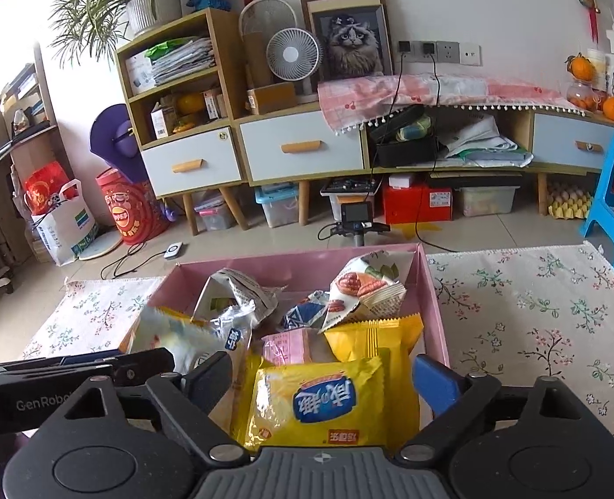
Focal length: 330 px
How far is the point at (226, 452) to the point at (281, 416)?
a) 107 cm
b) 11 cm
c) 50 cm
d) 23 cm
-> b
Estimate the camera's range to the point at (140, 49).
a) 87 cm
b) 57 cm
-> a
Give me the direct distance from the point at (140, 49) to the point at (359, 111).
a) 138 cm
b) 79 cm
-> b
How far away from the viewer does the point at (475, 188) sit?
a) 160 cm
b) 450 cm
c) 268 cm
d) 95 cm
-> d
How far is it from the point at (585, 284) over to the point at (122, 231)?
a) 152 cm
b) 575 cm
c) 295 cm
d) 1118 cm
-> a
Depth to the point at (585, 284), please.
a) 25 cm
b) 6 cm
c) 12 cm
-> a
